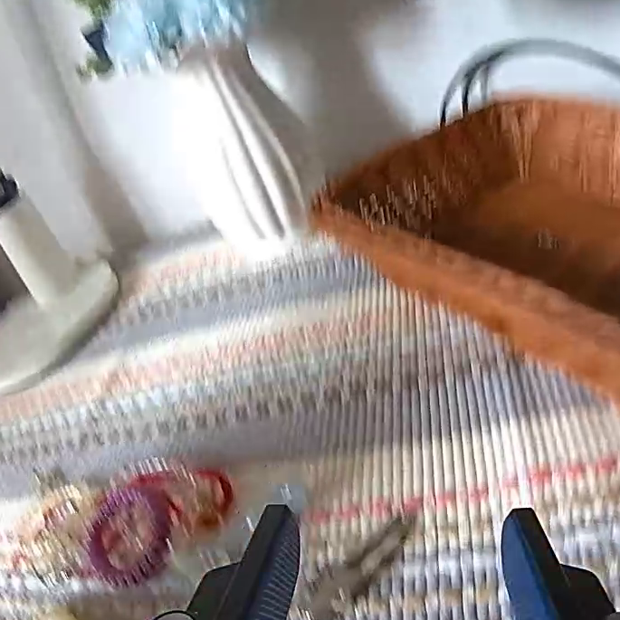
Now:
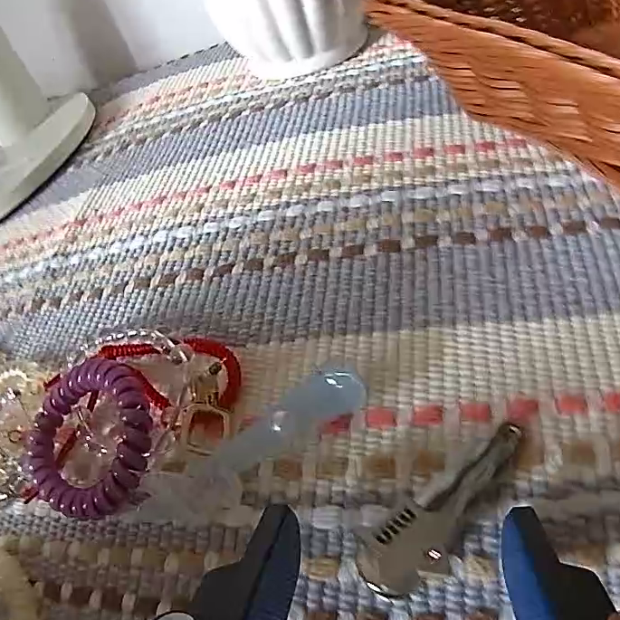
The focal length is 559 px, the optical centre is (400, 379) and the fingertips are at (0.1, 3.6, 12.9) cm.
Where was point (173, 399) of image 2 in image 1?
[185, 508]
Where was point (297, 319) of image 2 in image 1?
[270, 451]
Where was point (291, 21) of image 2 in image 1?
[262, 208]
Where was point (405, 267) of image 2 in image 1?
[343, 410]
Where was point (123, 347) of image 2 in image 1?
[151, 474]
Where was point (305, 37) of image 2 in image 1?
[274, 220]
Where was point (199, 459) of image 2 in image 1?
[204, 547]
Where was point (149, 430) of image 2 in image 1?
[170, 528]
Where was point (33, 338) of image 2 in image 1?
[81, 466]
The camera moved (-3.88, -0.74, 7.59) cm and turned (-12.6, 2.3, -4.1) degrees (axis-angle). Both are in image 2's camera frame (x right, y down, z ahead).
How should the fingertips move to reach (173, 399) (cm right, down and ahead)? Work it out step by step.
Match in image 1: (185, 508)
Lens distortion: too large to triangulate
Depth: about 16.0 cm
Right of the camera: about -6.9 cm
Down from the camera: about 0.6 cm
From the fingertips = (right, down, depth) - fingertips = (-6.9, 0.6, 16.0) - (0.1, 3.6, 12.9) = (-7.0, -3.0, 3.1) cm
Between the fingers? no
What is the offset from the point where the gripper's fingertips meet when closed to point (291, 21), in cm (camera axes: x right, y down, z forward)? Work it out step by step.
Match in image 1: (262, 208)
Lens distortion: too large to triangulate
Depth: about 24.7 cm
Right of the camera: about -5.8 cm
Down from the camera: about -18.9 cm
From the fingertips = (right, down, depth) - fingertips = (-5.8, -18.9, 24.7) - (0.1, 3.6, 12.9) = (-5.9, -22.5, 11.8) cm
Between the fingers? no
